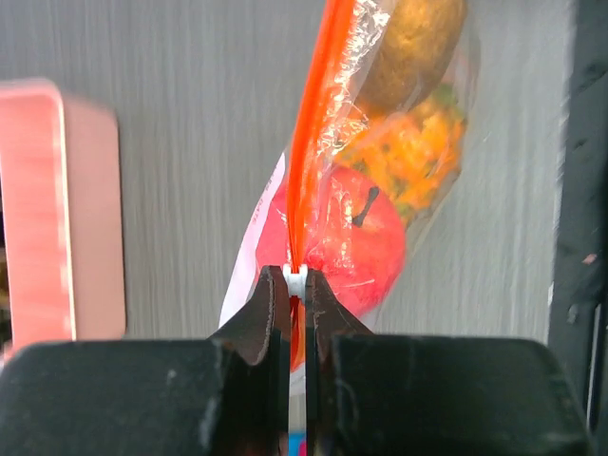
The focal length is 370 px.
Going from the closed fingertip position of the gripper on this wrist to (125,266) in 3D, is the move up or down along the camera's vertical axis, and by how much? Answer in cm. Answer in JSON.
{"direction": "down", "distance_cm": 2.7}

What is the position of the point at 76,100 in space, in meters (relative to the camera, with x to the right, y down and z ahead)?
(-0.237, -0.135, 0.383)

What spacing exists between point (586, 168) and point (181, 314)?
433 mm

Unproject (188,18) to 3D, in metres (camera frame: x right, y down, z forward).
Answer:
(-0.126, -0.228, 0.399)

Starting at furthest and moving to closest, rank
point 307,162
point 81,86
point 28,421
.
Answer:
point 81,86 > point 307,162 > point 28,421

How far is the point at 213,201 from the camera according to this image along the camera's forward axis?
0.412 m

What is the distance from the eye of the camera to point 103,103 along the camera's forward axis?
446 mm

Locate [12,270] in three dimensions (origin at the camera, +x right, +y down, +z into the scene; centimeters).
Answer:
(-34.2, 4.7, 43.2)

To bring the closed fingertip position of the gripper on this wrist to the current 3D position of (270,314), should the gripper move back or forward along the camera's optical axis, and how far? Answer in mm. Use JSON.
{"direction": "back", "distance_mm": 55}

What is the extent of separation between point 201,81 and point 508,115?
0.305 metres

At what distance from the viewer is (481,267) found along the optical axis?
0.334m

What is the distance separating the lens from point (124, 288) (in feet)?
1.522

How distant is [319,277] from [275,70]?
0.996ft

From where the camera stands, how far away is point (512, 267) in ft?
1.071

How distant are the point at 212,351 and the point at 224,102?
0.398 m

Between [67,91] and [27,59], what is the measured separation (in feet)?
0.260

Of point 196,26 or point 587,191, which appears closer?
point 587,191

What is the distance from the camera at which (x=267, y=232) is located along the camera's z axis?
175 mm

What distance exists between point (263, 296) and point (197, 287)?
1.126ft

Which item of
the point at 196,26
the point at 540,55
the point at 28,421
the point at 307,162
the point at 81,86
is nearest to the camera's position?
the point at 28,421

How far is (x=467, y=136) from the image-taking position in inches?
12.88

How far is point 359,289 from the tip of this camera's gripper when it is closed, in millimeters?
36

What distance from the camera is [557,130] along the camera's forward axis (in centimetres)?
30.6

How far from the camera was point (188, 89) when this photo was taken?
408mm

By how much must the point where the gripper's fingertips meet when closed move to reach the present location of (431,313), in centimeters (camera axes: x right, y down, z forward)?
(12.3, 6.0, 20.2)

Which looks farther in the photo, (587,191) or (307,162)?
(587,191)

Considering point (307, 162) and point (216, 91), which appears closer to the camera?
point (307, 162)
